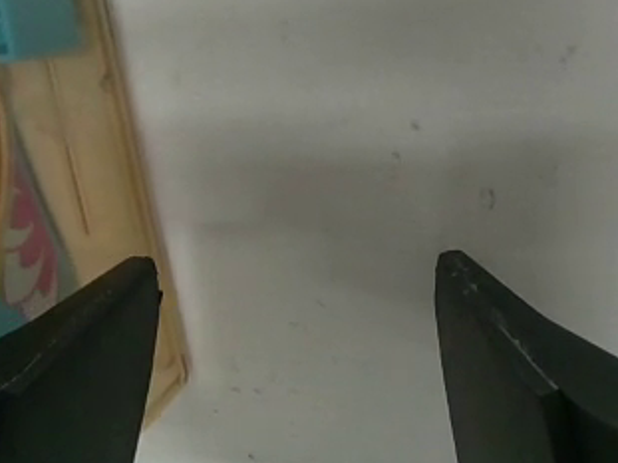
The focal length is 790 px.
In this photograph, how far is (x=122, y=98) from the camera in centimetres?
16.8

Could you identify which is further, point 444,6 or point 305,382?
point 305,382

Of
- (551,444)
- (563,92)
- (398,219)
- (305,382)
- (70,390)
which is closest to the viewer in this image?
(551,444)

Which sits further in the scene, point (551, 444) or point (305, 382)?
point (305, 382)

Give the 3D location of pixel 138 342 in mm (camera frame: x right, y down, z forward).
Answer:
(-29, 19, 135)

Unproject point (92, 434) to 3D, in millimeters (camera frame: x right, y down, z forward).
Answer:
(-30, 27, 110)

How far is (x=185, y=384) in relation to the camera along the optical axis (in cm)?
19.1

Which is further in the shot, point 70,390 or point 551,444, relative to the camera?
point 70,390

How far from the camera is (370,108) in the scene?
0.148m

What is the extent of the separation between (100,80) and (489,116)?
83 mm

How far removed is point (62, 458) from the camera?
0.322ft

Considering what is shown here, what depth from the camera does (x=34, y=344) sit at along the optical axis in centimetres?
10.1

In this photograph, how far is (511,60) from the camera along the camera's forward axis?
135 mm

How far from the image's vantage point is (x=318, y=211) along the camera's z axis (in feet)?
0.526

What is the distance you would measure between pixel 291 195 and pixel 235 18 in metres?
0.037

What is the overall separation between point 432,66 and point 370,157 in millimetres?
22

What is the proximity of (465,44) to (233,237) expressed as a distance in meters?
0.065

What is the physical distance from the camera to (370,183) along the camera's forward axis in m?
0.154

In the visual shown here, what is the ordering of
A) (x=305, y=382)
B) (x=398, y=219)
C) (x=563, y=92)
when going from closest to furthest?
(x=563, y=92) < (x=398, y=219) < (x=305, y=382)

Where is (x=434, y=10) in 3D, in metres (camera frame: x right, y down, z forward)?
(0.022, -0.039, 0.137)

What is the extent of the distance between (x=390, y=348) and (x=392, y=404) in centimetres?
1.3

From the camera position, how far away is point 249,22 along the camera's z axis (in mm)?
151

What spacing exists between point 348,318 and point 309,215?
0.024 metres
